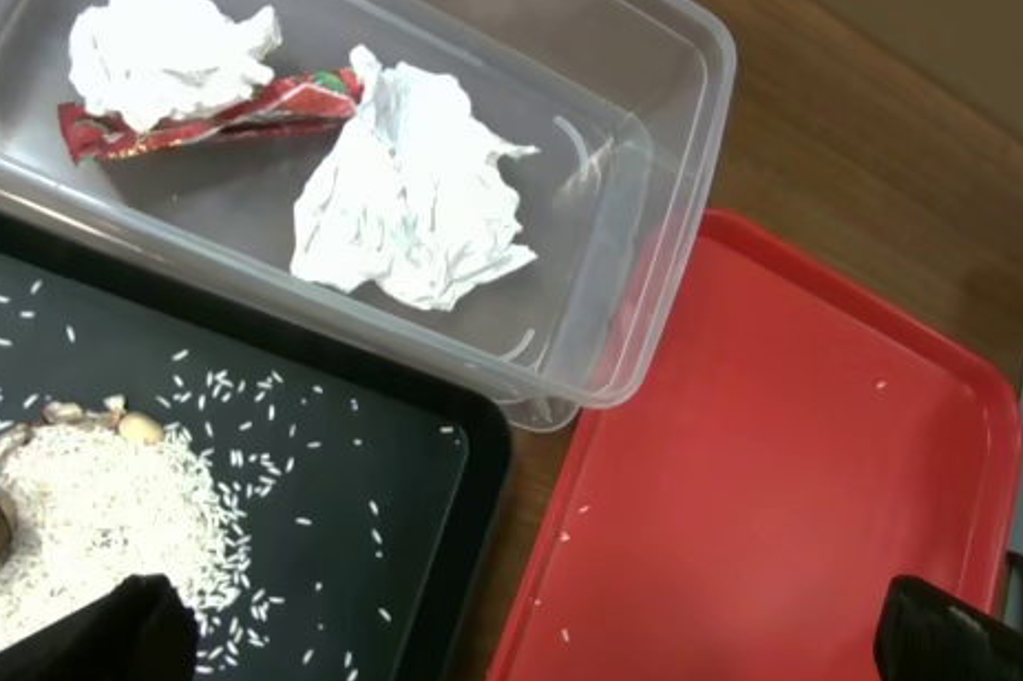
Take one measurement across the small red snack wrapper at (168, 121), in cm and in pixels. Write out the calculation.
Physical span: about 12.3 cm
Endpoints: (63, 134), (359, 98)
Apparent span = sqrt((359 - 63)^2 + (134 - 98)^2) = 298 px
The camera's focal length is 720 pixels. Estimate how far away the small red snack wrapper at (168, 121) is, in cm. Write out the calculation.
Depth = focal length * physical span / apparent span = 720 * 12.3 / 298 = 29.7 cm
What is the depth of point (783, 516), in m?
0.41
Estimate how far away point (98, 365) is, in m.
0.30
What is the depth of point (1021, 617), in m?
0.44
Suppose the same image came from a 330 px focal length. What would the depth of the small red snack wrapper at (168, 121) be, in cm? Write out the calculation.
Depth = focal length * physical span / apparent span = 330 * 12.3 / 298 = 13.6 cm
